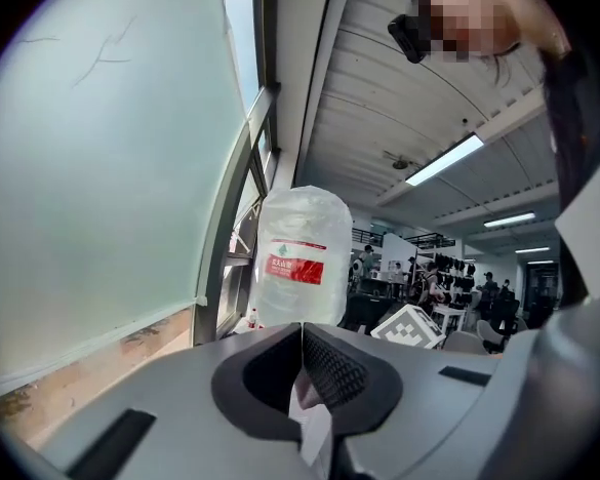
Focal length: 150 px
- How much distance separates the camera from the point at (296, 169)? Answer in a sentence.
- The scene depth at the point at (296, 169) is 267 centimetres.
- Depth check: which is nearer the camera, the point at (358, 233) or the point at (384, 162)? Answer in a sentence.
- Between the point at (358, 233) and the point at (384, 162), the lens is nearest to the point at (384, 162).
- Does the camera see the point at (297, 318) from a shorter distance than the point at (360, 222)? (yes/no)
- yes
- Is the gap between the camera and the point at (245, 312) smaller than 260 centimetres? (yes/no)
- yes
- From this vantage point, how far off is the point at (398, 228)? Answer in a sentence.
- The range from the camera to the point at (398, 228) is 381 centimetres.
